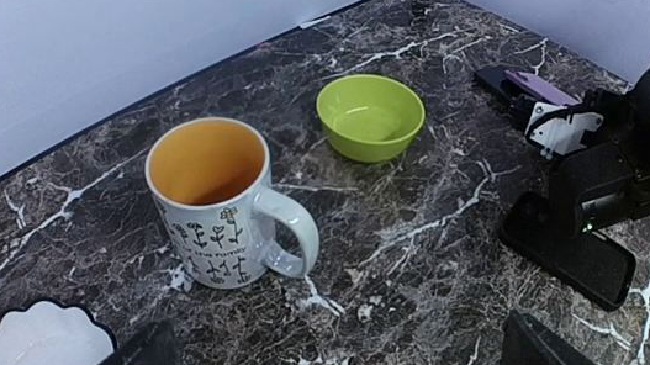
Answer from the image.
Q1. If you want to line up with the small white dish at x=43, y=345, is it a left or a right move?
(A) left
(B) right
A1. (A)

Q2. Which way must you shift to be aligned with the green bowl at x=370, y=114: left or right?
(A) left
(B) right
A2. (B)

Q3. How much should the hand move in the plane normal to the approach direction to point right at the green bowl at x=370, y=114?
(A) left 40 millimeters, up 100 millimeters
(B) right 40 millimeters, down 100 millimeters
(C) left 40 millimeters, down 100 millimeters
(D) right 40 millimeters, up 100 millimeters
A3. (B)

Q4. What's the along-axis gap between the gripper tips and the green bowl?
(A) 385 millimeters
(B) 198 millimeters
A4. (A)

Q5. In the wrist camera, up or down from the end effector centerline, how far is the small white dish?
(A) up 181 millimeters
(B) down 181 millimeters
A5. (B)

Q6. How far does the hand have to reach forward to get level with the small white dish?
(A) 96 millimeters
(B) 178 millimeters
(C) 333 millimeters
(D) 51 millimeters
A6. (A)

